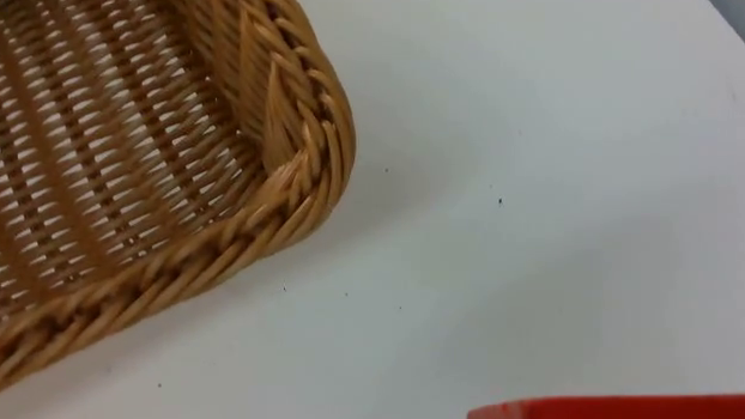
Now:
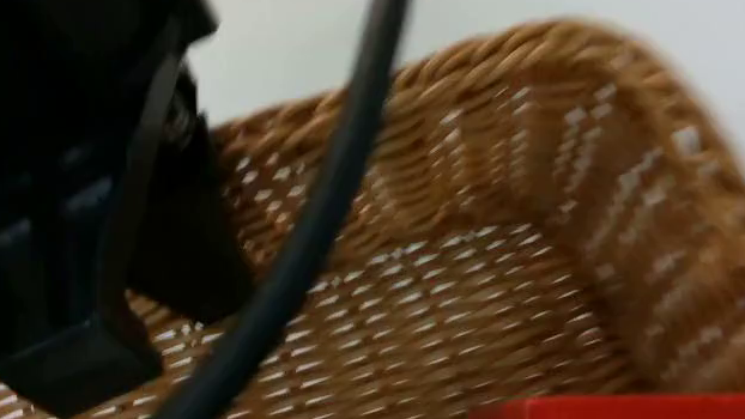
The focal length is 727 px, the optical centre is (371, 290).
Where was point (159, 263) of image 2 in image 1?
out of view
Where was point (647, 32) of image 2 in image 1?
out of view
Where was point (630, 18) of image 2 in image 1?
out of view
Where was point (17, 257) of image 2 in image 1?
out of view
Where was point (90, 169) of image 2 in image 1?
out of view
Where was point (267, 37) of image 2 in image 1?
out of view
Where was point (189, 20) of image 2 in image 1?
out of view
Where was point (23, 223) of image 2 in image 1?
out of view
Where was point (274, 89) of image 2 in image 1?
out of view
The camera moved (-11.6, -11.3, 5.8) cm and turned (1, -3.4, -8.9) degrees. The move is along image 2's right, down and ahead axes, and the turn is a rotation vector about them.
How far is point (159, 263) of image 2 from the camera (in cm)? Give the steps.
Same point in image 1: out of view, so can't triangulate
Depth ~ 20.0 cm
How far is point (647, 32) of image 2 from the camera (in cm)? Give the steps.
Same point in image 1: out of view, so can't triangulate
Depth ~ 44.5 cm
